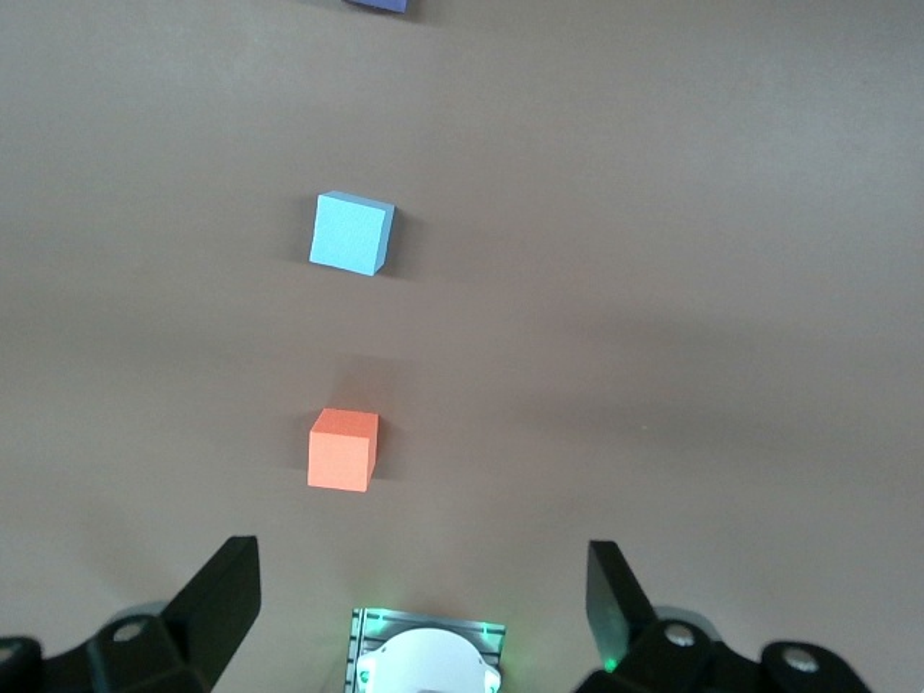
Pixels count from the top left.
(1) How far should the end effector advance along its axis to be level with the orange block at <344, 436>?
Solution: Looks like 0.391 m.
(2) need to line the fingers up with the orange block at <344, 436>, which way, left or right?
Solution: Looks like left.
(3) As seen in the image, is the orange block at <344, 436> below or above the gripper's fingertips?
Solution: In the image, the orange block at <344, 436> is above the gripper's fingertips.
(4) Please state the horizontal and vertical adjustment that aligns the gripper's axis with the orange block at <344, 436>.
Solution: You'd move 0.107 m left and 0.074 m down.
